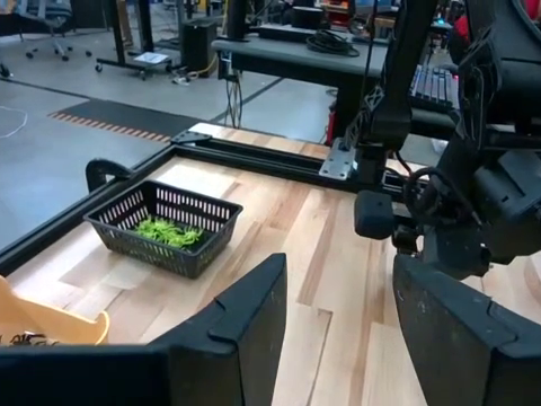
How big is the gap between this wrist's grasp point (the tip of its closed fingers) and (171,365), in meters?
0.08

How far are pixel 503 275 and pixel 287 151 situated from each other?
17.37 inches

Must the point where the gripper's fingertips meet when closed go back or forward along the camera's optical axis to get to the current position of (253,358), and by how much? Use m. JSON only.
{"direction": "back", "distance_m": 0.043}

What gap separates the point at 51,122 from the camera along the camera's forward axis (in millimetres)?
2944

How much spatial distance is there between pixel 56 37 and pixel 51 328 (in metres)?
5.68

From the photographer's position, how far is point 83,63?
435.1 centimetres

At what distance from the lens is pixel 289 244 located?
50.5cm

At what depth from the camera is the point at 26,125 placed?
287.8 cm

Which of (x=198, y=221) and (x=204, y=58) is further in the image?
(x=204, y=58)

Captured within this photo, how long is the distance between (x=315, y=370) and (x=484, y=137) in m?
0.26

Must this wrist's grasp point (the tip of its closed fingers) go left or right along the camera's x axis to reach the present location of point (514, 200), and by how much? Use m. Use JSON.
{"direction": "right", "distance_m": 0.168}

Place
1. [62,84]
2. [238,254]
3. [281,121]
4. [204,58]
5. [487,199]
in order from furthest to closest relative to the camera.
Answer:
[204,58] > [62,84] > [281,121] > [238,254] > [487,199]

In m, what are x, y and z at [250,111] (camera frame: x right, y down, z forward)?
(-0.170, -0.836, 3.366)

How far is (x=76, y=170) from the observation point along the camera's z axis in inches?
92.12

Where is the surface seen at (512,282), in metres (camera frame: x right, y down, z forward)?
(0.322, 0.106, 0.452)

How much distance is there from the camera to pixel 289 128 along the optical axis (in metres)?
3.07

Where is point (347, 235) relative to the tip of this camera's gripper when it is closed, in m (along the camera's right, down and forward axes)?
(0.093, 0.027, 0.421)

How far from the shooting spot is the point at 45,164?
2.39 meters

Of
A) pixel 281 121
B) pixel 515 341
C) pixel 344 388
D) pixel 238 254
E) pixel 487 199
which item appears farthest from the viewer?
pixel 281 121

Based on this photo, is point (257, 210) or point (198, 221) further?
point (257, 210)

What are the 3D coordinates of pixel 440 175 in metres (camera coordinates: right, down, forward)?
(0.169, -0.028, 0.349)

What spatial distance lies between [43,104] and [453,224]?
144.57 inches

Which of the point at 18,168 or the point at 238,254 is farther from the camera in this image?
the point at 18,168

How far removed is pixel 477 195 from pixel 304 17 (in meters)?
1.06

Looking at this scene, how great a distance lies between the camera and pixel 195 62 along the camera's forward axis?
4212mm

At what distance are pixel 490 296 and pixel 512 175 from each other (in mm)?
226

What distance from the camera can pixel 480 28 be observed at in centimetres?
30.2
